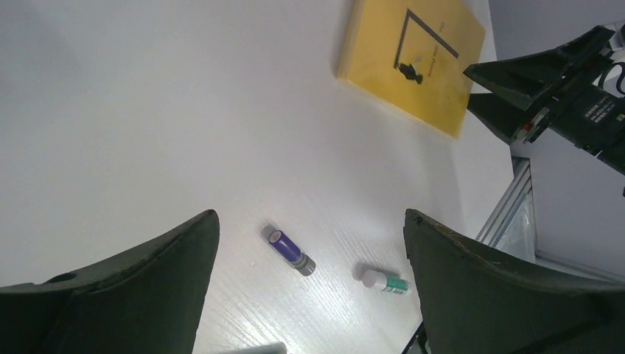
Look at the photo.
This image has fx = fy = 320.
The distance from the camera to the spot at (184, 216) is 22 cm.
The distance from the spot at (326, 162) to the spot at (184, 216) is 13 cm.
Taking the spot at (448, 240) as the reference, the spot at (294, 131) is farther away by 17 cm.
The 3D distance between the spot at (294, 131) and the spot at (455, 153) comes to 27 cm.
Of the spot at (318, 251) and the spot at (455, 153), the more distant from the viewpoint is the spot at (455, 153).
The spot at (318, 251) and the spot at (374, 320) are 15 cm apart.
The camera depth at the spot at (374, 320) is 39 cm.
